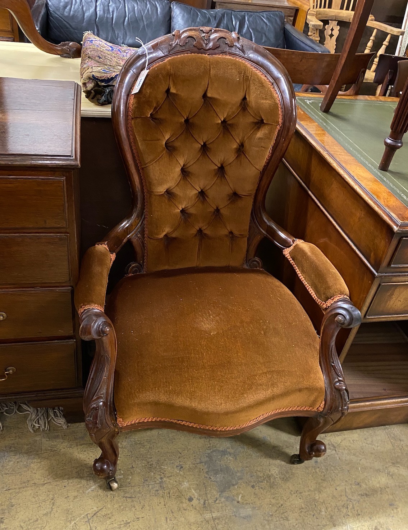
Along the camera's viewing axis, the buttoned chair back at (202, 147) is 1.64 m out.
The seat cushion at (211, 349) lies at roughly 1.50 m from the camera.
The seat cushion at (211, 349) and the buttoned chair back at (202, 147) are 0.53 m apart.
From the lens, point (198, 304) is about 1.61 m away.
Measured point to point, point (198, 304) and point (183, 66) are 0.60 m apart.
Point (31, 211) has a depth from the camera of 1.37 m.
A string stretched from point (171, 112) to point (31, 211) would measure 0.44 m.
